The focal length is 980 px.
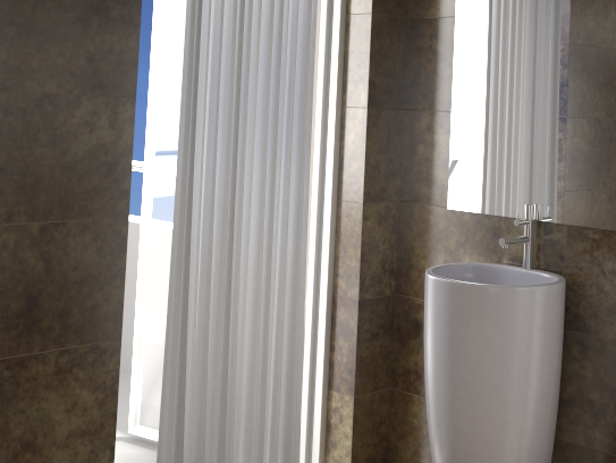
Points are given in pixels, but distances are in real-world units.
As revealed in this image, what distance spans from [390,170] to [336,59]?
0.48 m

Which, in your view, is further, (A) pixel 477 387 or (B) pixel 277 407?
(B) pixel 277 407

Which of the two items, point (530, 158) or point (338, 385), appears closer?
point (530, 158)

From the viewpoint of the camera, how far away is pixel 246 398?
3387 millimetres

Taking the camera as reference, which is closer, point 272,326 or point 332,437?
point 272,326

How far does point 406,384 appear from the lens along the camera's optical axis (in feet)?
12.7

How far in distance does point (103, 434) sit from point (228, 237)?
2.20 feet

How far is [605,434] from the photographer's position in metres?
3.25

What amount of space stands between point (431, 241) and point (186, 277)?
103cm

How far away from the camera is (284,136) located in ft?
11.1

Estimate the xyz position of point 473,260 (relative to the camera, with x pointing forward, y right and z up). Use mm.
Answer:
(3593, 602, -104)

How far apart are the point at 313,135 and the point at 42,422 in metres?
1.46

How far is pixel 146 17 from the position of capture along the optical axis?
717 inches

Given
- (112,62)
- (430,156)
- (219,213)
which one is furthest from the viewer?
(430,156)

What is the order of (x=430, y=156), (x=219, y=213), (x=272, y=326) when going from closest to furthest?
(x=219, y=213)
(x=272, y=326)
(x=430, y=156)

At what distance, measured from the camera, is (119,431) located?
4.61 meters

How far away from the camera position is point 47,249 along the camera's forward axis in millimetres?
2868

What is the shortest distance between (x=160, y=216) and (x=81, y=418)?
1.45 meters

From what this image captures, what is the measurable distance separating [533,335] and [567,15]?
1.07 m

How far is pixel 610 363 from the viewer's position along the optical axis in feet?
10.5

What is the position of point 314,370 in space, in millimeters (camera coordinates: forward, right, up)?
(3917, 34, -516)

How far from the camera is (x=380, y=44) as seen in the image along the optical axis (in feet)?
12.0

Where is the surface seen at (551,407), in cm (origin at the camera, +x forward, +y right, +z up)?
(318, 77, -55)
